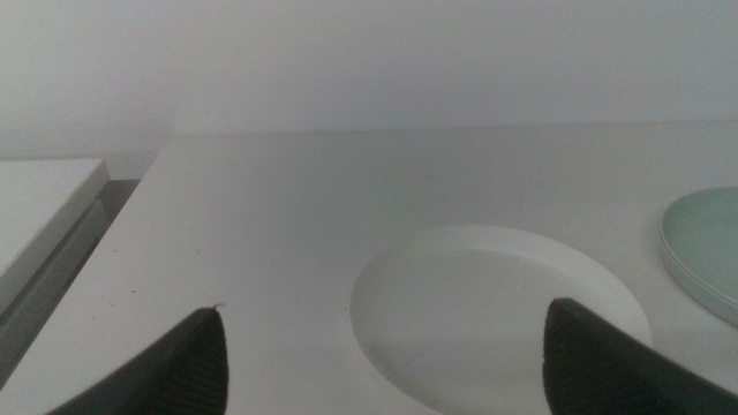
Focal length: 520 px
remaining TCP advance to the white slab at (255, 224) (centimeters): 33.3
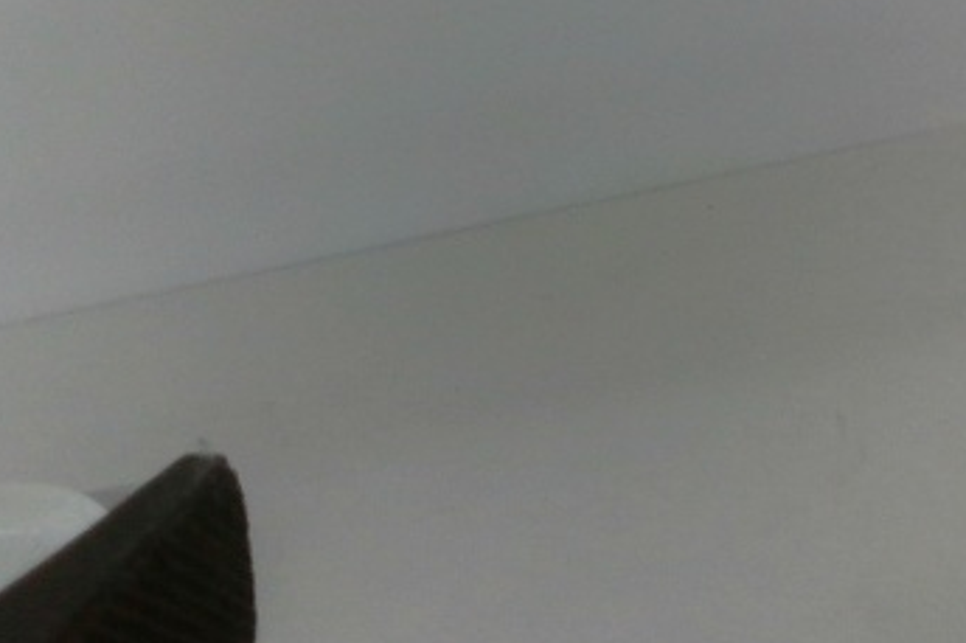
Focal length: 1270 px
remaining TCP advance to the white slab at (638, 436) (centimeters): 29.9
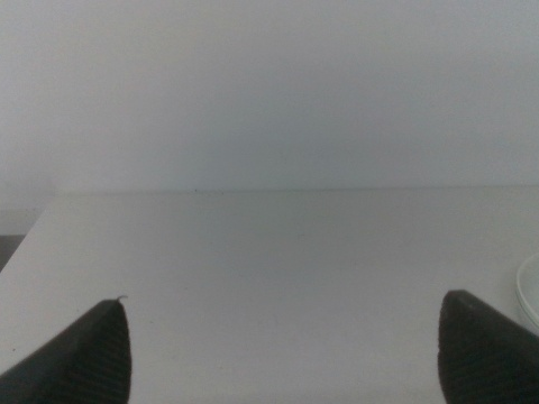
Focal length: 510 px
remaining TCP advance to the white slab at (286, 285) (centimeters): 30.8
